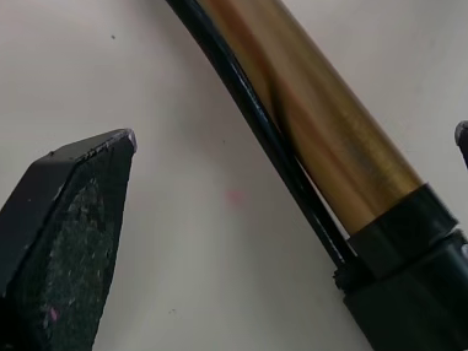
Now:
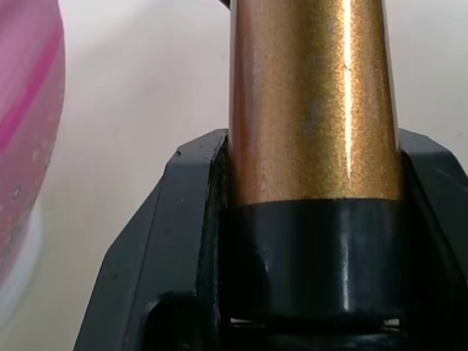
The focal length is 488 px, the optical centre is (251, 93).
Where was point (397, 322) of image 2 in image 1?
on the gripper
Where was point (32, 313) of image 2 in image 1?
out of view
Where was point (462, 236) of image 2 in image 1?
on the gripper
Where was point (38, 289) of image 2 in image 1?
out of view
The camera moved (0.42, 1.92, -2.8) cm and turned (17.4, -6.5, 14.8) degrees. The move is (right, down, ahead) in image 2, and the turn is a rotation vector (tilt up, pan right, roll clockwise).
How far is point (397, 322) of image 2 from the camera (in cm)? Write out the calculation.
Match in image 1: it moves with the camera, so can't triangulate
Estimated depth ≈ 6.5 cm
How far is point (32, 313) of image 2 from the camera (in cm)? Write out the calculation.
Match in image 1: out of view, so can't triangulate
Estimated depth ≈ 16.2 cm
